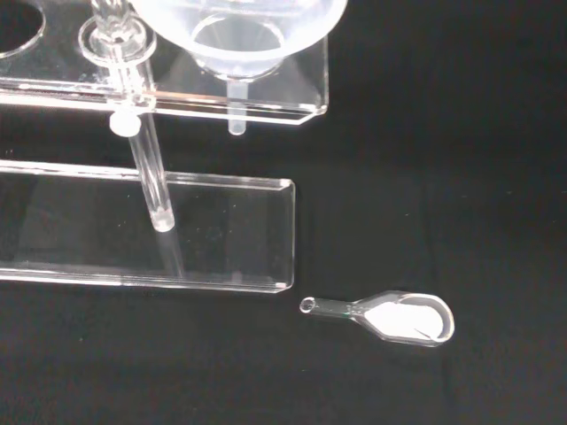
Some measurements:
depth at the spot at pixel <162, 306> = 382mm.
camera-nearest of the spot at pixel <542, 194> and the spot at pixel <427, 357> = The spot at pixel <427, 357>.
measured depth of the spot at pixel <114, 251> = 400mm.
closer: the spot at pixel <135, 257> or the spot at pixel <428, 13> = The spot at pixel <135, 257>.
